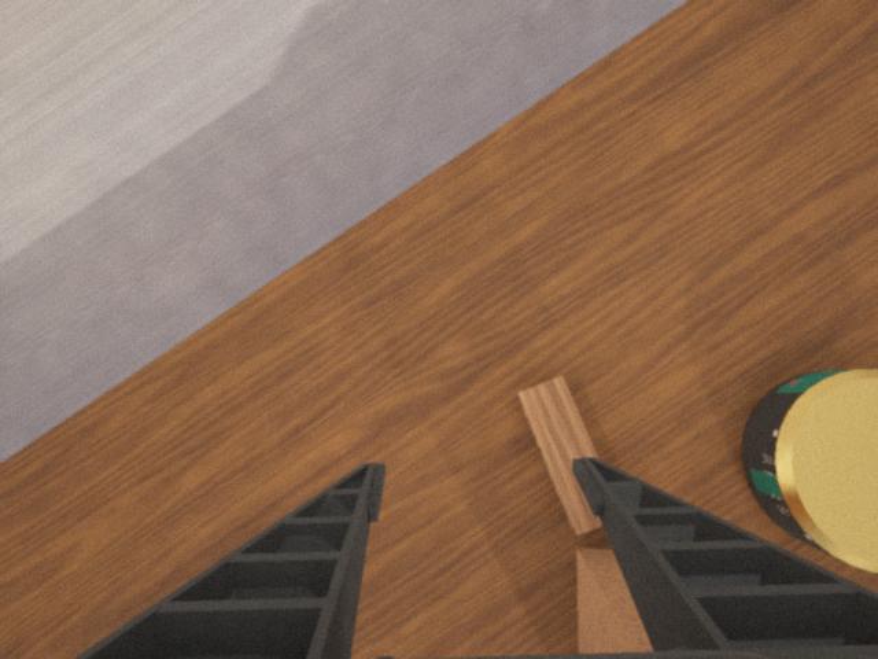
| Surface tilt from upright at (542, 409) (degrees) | 90 |
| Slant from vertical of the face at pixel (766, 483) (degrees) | 0 |
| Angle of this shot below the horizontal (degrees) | 80 |
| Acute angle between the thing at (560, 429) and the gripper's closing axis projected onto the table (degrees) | 70 |
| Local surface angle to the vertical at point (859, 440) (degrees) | 90 |
